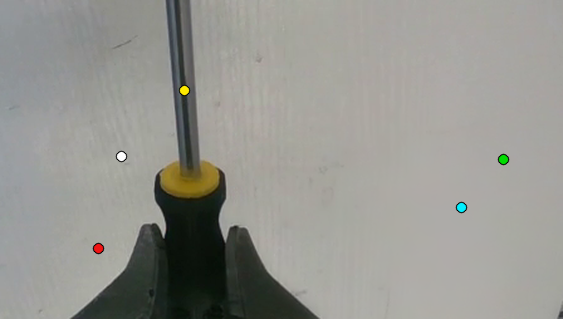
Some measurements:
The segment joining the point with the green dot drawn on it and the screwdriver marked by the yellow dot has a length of 10.6 inches.
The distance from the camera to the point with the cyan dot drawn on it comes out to 14.1 inches.
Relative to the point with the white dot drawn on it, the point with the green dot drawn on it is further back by 2.5 inches.
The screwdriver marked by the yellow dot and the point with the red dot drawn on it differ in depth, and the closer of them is the screwdriver marked by the yellow dot.
